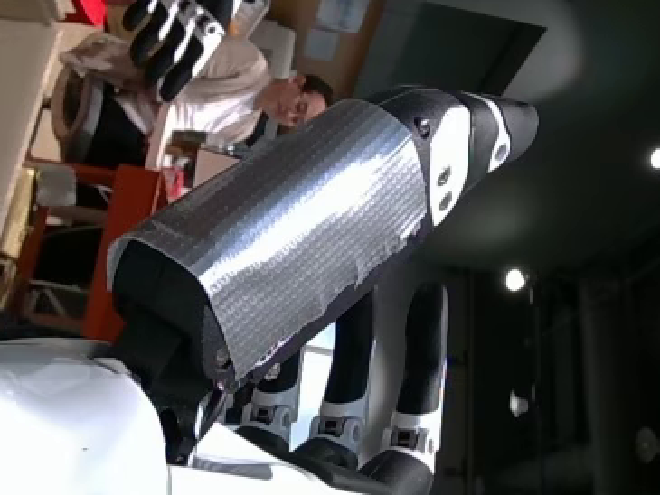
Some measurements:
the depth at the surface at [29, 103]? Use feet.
1.5

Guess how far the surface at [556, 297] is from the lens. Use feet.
18.7

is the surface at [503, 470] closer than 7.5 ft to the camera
no

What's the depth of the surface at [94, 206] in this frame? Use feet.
6.2

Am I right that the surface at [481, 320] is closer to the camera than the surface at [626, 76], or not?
no

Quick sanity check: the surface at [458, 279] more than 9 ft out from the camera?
yes

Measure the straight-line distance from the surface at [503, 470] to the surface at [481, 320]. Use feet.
4.0

